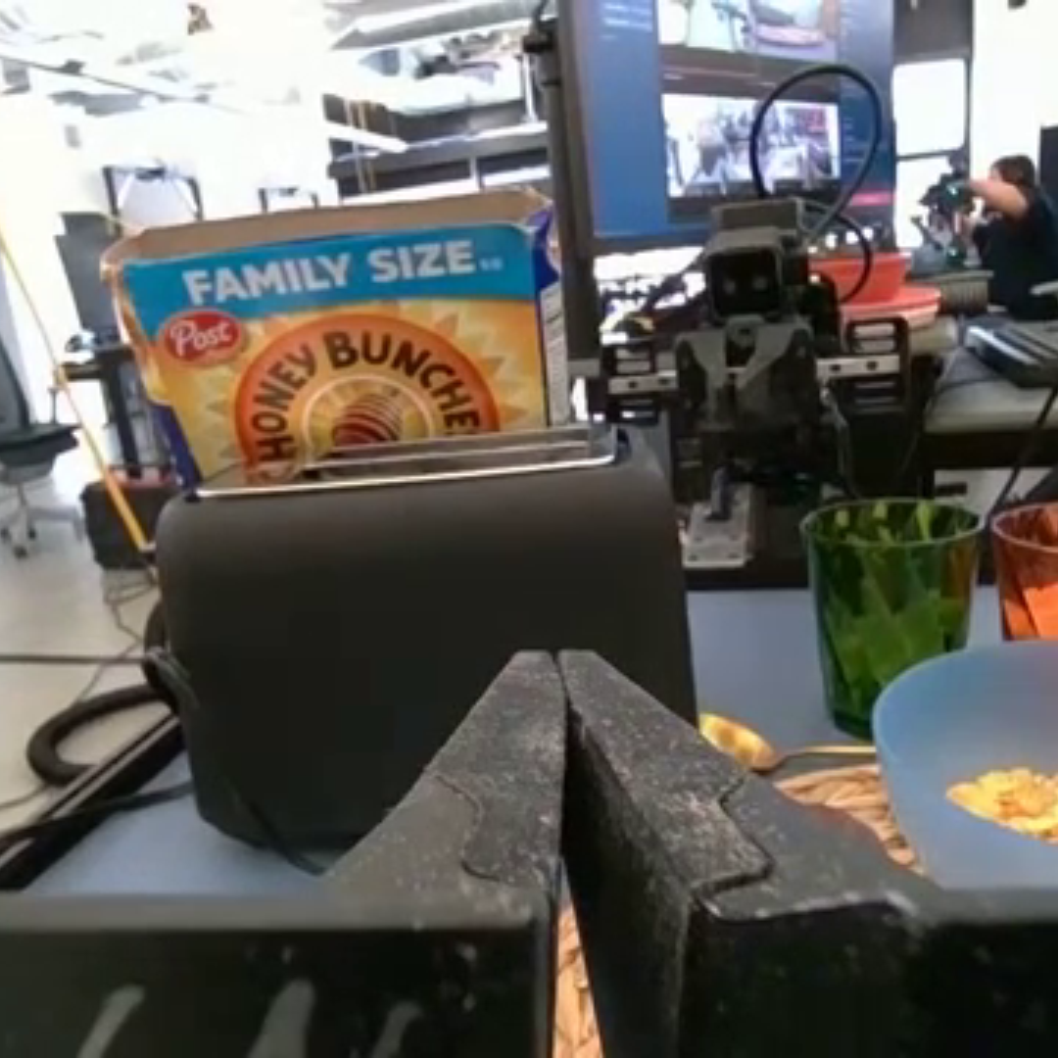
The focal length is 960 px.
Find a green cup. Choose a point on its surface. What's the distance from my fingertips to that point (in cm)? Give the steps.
Where the fingertips would meet: at (572, 704), depth ≈ 11.0 cm
Green cup: at (871, 545), depth ≈ 45.6 cm
Forward = object depth − fingertip depth = 45.6 − 11.0 = 34.6 cm
Right of the fingertips ≈ 17.6 cm
Down from the fingertips ≈ -1.5 cm
Straight-line distance = √(forward² + right² + down²) = √(34.6² + 17.6² + (-1.5)²) = 38.8 cm
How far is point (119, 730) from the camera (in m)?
2.48
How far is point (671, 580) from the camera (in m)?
0.41
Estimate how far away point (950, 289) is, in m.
1.11
